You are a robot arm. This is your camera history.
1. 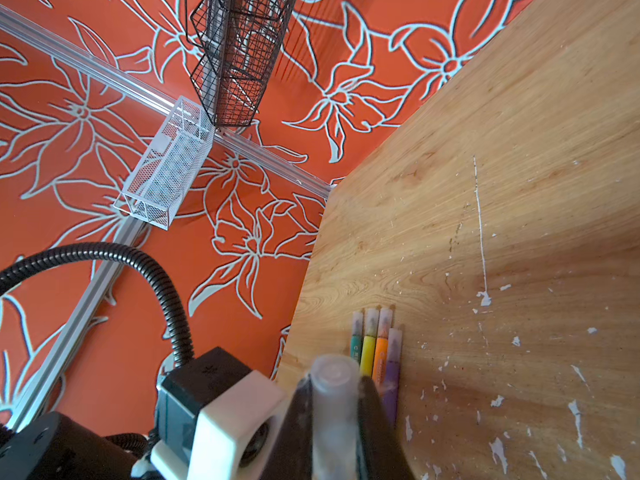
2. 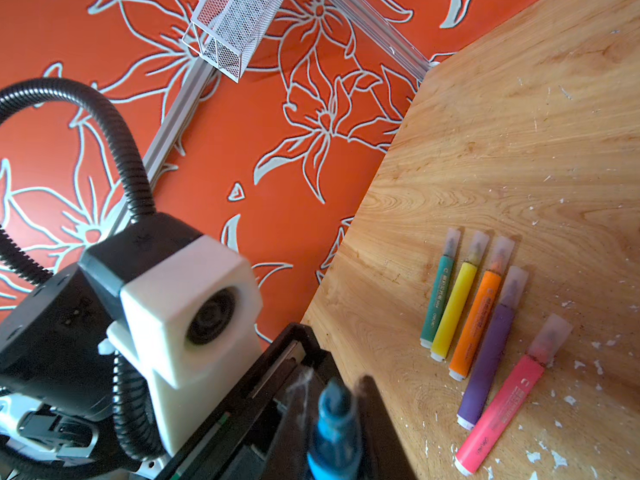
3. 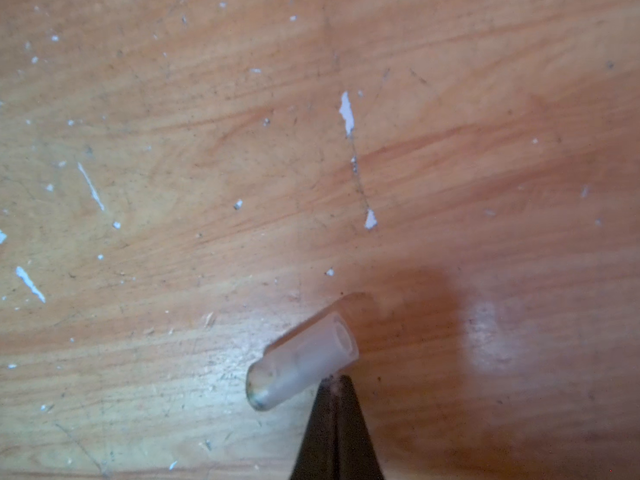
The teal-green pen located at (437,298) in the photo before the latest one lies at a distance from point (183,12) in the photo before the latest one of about 68.8 centimeters.
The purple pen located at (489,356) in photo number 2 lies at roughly 24.3 centimeters from the camera.
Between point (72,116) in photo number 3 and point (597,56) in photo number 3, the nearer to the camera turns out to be point (597,56) in photo number 3.
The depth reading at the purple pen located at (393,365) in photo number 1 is 32.7 centimeters.
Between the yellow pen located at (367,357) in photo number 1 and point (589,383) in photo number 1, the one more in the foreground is point (589,383) in photo number 1.
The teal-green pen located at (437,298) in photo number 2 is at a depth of 32.1 centimeters.
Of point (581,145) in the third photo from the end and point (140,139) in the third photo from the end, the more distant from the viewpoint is point (140,139) in the third photo from the end.
